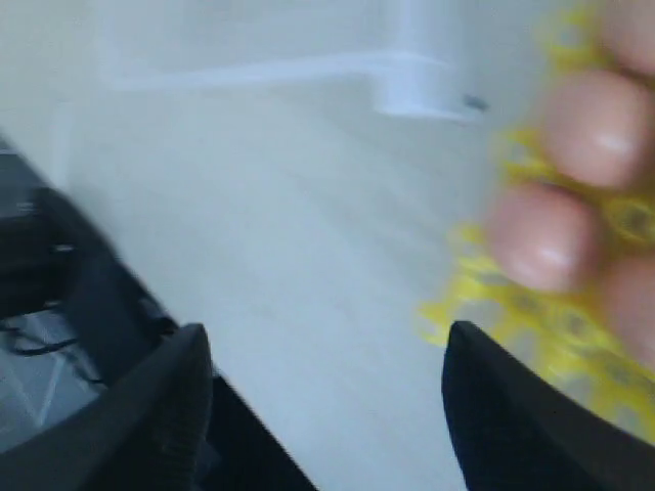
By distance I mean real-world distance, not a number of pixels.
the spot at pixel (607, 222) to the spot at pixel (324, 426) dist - 24 cm
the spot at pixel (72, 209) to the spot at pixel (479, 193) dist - 41 cm
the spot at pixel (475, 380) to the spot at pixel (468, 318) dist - 18 cm
